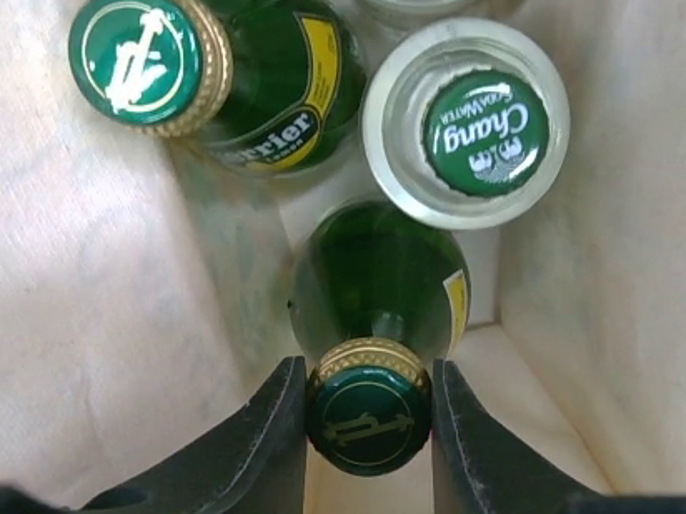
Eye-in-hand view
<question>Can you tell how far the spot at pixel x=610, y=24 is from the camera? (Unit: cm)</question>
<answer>17.9 cm.</answer>
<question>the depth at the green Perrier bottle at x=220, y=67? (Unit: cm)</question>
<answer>13.0 cm.</answer>
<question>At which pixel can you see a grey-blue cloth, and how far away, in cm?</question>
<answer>Not in this picture.</answer>
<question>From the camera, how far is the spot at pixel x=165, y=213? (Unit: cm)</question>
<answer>16.6 cm.</answer>
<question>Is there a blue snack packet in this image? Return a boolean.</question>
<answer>False</answer>
